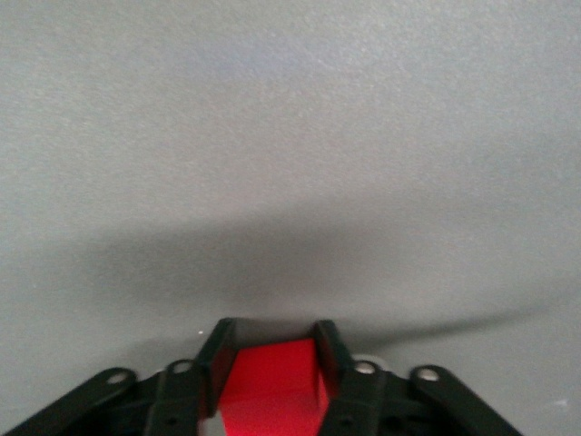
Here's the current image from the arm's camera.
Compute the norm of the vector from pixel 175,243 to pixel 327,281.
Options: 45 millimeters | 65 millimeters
65 millimeters
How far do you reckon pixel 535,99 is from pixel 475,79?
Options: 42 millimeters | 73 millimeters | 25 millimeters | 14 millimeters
25 millimeters
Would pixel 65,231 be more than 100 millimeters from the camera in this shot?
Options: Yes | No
Yes
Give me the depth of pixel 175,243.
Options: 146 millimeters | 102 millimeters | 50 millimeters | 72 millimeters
146 millimeters
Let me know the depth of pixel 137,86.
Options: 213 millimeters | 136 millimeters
136 millimeters
